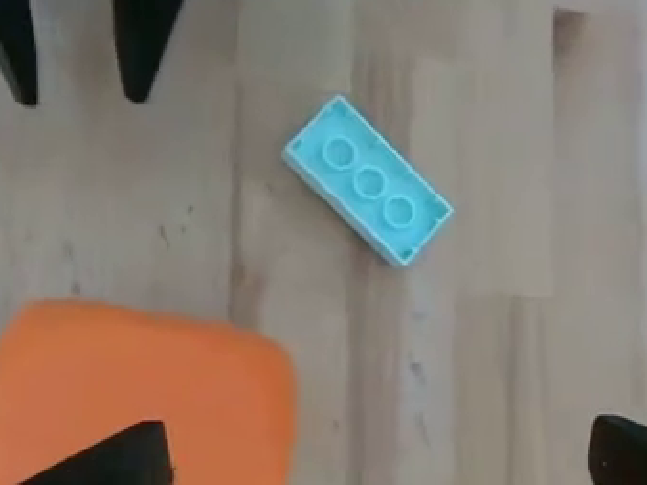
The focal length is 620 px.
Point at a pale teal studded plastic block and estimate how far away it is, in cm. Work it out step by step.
Pixel: (339, 154)
Endpoints: (309, 124), (426, 242)
Size in the image = √((426 − 309)² + (242 − 124)²) = 166 px
Physical size ≈ 6.4 cm
Depth = focal length × physical size / size in the image = 620 × 6.4 / 166 = 23.9 cm
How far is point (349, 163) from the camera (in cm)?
23.8
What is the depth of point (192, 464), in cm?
15.2
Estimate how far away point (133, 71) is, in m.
0.18
